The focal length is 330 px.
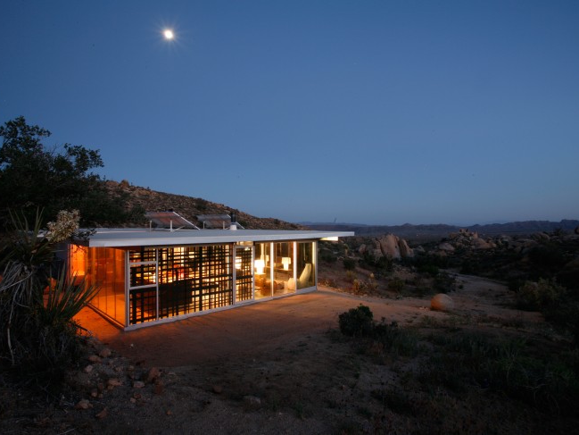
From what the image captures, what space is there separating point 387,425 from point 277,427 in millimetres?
1329

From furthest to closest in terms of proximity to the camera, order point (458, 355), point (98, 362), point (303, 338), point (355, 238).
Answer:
point (355, 238) → point (303, 338) → point (458, 355) → point (98, 362)

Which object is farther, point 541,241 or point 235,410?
point 541,241

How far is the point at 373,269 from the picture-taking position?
927 inches

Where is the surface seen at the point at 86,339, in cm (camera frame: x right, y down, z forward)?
(-337, 203, 562)

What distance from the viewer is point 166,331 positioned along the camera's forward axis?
7.87 meters

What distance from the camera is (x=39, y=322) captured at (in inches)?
164

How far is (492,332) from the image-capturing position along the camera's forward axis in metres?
7.60

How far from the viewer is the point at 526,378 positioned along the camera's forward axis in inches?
187

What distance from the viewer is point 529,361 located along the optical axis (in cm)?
530

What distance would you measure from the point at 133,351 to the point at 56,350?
2639 mm

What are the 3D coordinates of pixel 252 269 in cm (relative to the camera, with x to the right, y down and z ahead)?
(-115, 165, 1056)

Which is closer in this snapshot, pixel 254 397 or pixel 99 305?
pixel 254 397

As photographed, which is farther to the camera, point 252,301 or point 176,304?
point 252,301

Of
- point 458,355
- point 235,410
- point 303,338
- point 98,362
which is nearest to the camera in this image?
point 235,410

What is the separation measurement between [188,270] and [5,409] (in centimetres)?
571

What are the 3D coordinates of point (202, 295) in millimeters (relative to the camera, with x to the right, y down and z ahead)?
(-2419, 2184, 9384)

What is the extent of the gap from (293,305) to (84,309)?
6.43 meters

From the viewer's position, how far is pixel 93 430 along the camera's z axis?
3.36m

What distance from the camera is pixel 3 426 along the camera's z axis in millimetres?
3124

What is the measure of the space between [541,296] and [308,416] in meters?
14.1

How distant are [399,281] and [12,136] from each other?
57.5 feet

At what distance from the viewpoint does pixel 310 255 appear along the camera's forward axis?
40.9 ft
